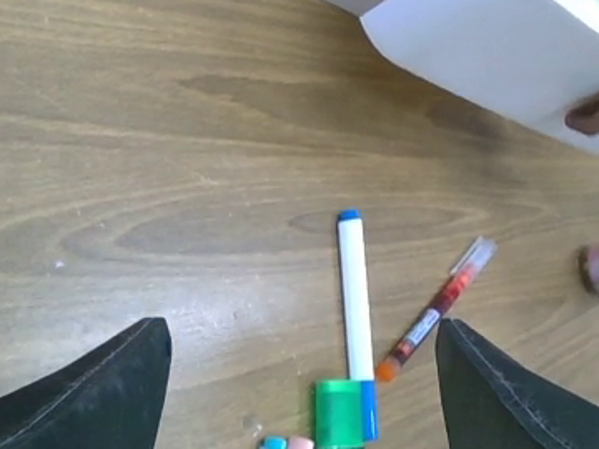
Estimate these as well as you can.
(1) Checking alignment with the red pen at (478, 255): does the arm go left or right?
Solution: Right
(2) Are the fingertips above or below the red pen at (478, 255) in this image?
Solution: Below
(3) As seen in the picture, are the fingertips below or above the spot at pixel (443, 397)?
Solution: Above
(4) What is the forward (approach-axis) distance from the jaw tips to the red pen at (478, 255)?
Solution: 19.5 cm
